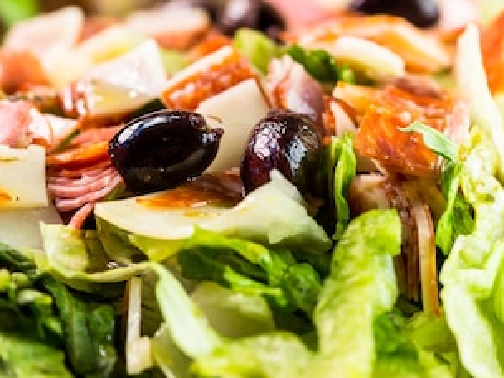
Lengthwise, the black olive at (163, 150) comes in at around 0.9 in.
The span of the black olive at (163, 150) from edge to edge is 0.6 in.
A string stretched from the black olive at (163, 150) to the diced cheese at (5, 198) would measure 1.3 in.
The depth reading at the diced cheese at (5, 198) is 18.5 in.
